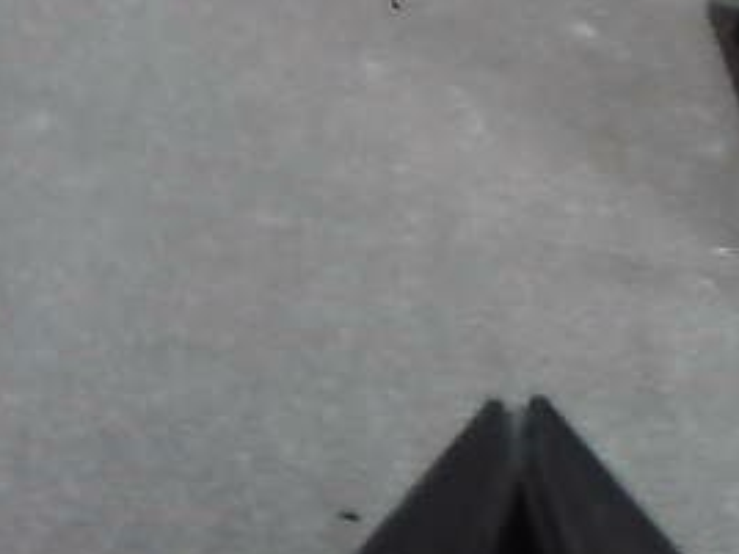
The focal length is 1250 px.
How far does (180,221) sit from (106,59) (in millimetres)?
83

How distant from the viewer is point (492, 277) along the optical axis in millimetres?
357

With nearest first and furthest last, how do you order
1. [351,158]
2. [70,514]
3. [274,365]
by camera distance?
1. [70,514]
2. [274,365]
3. [351,158]

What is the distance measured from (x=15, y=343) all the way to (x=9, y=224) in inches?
1.70

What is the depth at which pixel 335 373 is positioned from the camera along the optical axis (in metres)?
0.32

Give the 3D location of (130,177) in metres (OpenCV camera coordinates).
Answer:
(-0.066, -0.028, 0.357)

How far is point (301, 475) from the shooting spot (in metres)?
0.29

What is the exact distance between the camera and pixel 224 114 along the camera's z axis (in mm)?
391

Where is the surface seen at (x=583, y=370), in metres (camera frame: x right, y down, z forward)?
(0.057, 0.025, 0.334)

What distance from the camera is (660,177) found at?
41.7 cm

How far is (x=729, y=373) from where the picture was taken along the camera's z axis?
345 millimetres

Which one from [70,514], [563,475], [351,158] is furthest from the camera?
[351,158]

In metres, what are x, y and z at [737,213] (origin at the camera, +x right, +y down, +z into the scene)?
(0.123, -0.020, 0.410)

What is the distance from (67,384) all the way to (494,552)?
0.679ft

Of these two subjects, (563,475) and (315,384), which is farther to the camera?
(315,384)

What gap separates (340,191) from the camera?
14.69 inches

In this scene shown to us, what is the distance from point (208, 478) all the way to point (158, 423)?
0.02 meters

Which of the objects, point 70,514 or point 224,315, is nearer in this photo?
point 70,514

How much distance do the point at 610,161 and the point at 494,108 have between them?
0.04m

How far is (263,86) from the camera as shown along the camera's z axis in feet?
1.34

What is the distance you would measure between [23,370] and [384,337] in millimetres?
87

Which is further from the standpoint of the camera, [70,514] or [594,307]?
[594,307]

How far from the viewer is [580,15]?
504 mm
